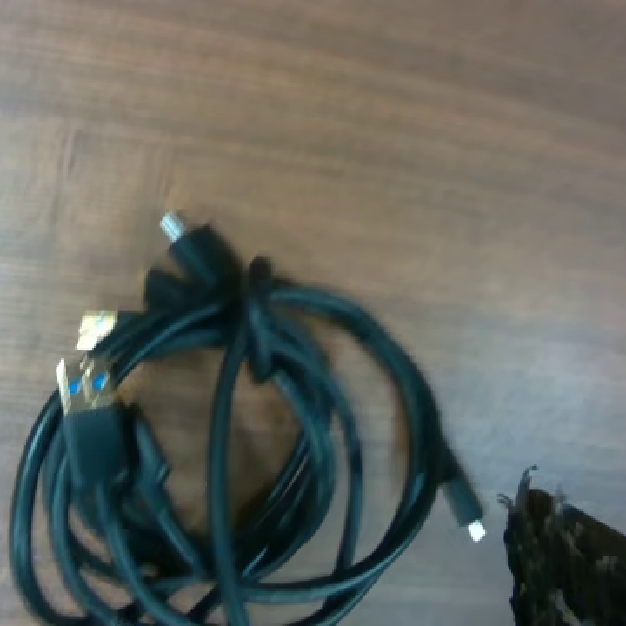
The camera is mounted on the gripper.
The fingertips will meet the knot after a gripper-frame move of 0.3 cm to the right, 0.2 cm up and 9.6 cm forward.
